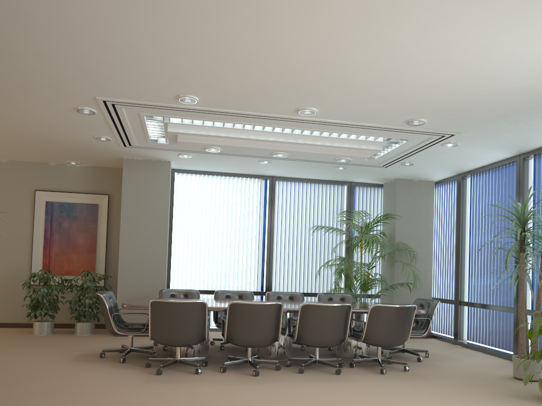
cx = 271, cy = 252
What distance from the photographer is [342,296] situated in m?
7.86

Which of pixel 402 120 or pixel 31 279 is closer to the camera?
pixel 402 120

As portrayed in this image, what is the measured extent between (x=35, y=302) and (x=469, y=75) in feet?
22.7

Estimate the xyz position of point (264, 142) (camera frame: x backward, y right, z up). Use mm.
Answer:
(-6318, -90, 1492)

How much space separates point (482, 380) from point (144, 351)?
165 inches

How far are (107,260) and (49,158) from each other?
6.81 feet

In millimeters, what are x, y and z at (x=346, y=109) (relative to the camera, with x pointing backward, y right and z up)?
(-5215, 849, 1599)

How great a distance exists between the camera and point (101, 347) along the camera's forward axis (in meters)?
6.83

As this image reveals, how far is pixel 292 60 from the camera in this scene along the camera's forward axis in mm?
4030

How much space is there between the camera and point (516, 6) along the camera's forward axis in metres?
3.11

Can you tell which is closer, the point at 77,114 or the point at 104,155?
the point at 77,114

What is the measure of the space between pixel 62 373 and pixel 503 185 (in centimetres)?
685

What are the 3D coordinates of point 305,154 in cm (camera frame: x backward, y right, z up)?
(-657, 48, 138)

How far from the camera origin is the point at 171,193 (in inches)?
345

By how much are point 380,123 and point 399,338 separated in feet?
8.66

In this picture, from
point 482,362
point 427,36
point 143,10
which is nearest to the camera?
point 143,10

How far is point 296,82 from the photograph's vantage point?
14.8 ft

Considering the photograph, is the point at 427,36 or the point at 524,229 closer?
the point at 427,36

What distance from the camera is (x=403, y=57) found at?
391 cm

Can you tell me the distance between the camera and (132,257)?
7954 mm

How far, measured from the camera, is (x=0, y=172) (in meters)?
8.46

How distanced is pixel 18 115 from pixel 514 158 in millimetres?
6902

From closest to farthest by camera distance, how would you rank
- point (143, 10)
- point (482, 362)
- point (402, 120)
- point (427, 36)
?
point (143, 10), point (427, 36), point (402, 120), point (482, 362)
